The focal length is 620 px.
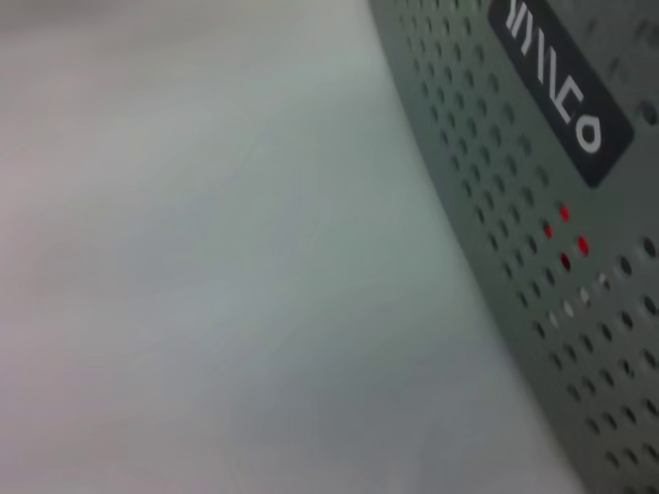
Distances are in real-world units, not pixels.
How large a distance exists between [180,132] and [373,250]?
91 millimetres

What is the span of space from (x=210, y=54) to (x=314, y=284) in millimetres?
112

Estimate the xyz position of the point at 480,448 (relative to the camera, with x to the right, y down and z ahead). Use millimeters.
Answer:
(48, 65, 207)

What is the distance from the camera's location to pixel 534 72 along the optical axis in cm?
14.9

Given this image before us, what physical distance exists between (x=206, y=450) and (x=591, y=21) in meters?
0.164

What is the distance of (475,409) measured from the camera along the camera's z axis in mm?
212

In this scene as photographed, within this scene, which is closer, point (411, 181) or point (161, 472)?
point (161, 472)

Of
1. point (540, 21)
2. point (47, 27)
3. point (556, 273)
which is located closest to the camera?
point (540, 21)

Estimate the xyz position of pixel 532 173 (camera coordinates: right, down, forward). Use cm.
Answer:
(5.1, -2.0, 16.2)

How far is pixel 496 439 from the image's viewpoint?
209 mm

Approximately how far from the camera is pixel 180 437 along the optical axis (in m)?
0.205

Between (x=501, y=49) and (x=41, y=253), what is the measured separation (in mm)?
171

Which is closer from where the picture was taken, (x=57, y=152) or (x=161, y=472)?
(x=161, y=472)

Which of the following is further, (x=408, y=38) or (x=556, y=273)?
(x=408, y=38)

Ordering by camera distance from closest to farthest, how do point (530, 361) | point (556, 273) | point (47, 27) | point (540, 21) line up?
point (540, 21) → point (556, 273) → point (530, 361) → point (47, 27)

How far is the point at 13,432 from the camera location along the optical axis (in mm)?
203

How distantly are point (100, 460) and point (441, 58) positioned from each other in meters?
0.168

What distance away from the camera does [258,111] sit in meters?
0.254

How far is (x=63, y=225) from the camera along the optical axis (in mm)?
231

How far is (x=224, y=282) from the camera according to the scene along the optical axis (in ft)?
0.740

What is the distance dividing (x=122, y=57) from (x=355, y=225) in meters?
0.122

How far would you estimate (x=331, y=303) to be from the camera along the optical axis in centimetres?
22.4

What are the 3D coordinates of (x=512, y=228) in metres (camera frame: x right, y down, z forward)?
(0.051, -0.006, 0.180)
